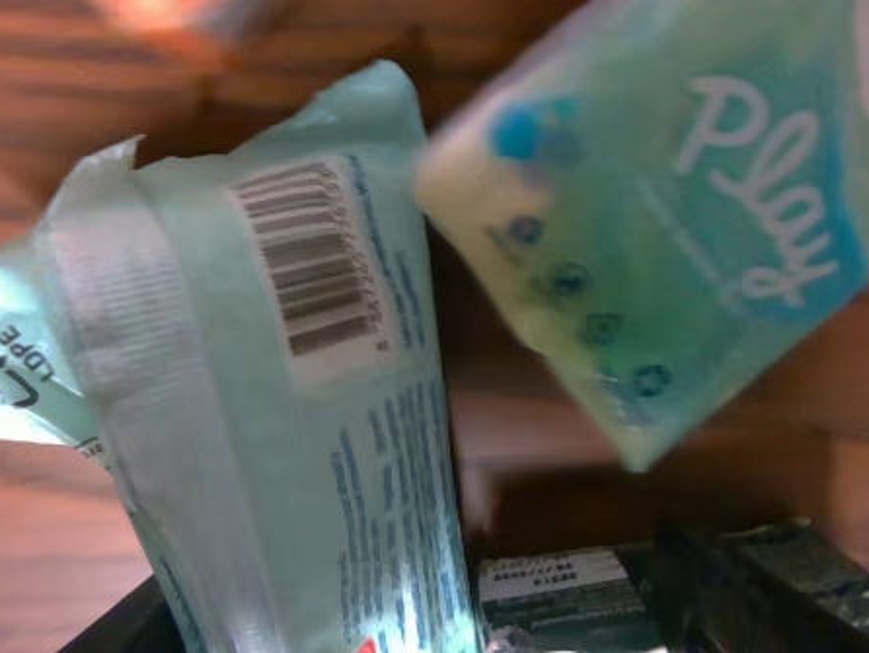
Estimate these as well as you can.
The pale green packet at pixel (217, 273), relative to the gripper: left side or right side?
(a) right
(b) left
(b) left
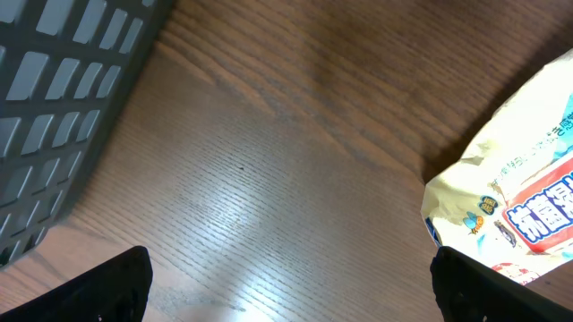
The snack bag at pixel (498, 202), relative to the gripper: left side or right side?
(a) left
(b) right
(b) right
